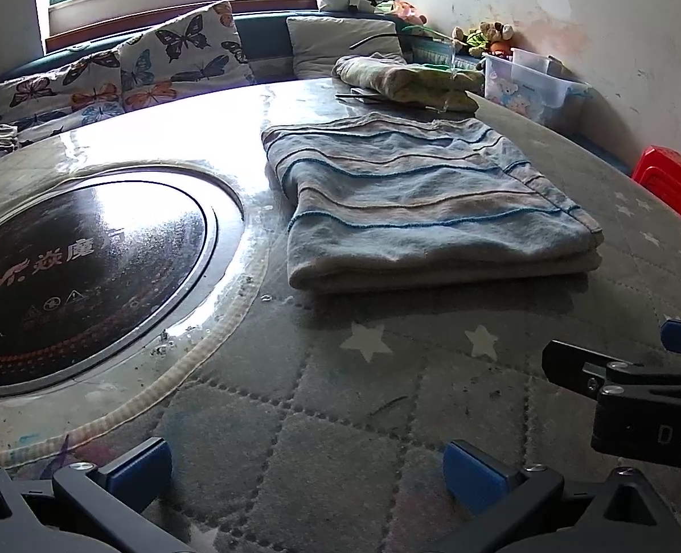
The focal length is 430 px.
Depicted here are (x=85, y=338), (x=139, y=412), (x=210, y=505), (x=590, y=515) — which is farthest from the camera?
(x=85, y=338)

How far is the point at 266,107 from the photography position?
1.610 ft

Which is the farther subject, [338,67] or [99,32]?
[99,32]

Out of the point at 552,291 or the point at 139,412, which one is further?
the point at 552,291

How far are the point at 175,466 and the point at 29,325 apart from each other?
0.140 m

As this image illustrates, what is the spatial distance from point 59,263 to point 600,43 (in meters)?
1.995

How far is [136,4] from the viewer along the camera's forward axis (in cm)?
194.5

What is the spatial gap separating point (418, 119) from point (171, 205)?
0.311 metres

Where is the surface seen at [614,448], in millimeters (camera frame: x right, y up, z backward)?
(83, -47, -98)

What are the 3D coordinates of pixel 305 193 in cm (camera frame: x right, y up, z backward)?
(-2.0, 4.8, -24.0)

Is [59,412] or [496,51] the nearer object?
[59,412]

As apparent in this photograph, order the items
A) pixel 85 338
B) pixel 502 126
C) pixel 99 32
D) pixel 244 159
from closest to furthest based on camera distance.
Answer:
pixel 85 338
pixel 244 159
pixel 502 126
pixel 99 32

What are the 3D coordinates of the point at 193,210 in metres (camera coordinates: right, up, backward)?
(-0.106, 0.050, -0.293)

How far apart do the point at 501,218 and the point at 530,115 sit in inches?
64.43

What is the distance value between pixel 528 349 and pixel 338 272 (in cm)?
10.6

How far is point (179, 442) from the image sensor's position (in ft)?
0.489

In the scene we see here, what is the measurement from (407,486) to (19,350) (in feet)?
0.695

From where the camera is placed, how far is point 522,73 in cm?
151.8

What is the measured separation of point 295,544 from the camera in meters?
0.121

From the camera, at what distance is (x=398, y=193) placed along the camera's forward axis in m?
0.277

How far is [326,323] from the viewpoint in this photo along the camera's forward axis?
207mm

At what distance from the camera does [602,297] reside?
24.0 centimetres

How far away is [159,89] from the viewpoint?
62.65 inches
